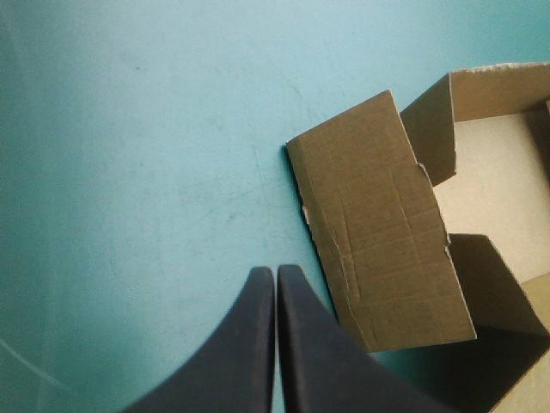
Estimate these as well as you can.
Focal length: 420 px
Query: Is the point at 21,333 less than 12 cm away from where the picture was taken?
A) Yes B) No
Result: B)
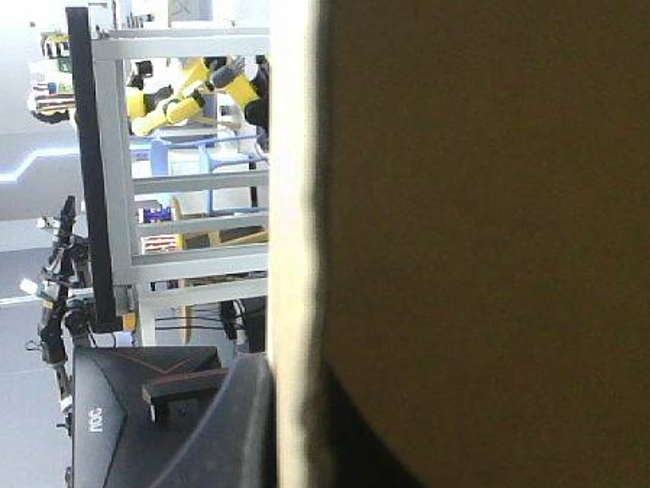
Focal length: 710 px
Query: Is the point at 322,397 less than 4.4 cm away from where the picture was taken?
A) No B) Yes
Result: A)
